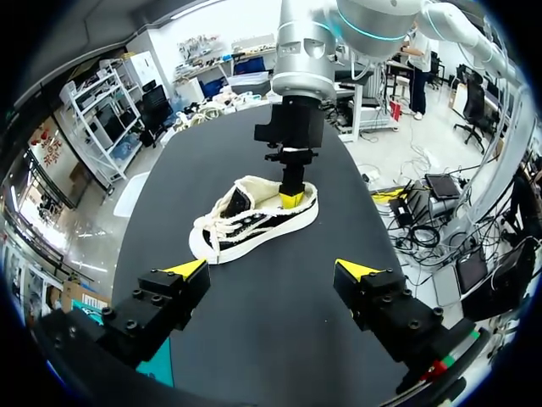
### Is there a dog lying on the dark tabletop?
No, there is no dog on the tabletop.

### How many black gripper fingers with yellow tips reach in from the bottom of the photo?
Two.

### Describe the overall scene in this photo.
A white robot arm with a black gripper reaches down to a black and cream lace-up sneaker on a dark table. Two black gripper fingers with yellow tips show in the foreground. Behind the table is a cluttered lab or workshop with shelves, cables, office chairs and a person standing.

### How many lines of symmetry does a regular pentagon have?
A regular pentagon has five lines of symmetry.

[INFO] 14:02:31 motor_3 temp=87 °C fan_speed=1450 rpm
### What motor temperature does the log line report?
87 °C.

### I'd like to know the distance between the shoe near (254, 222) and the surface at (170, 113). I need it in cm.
312.3 cm

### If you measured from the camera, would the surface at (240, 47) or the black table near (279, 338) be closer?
the black table near (279, 338)

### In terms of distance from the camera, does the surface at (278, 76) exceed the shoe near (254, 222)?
no

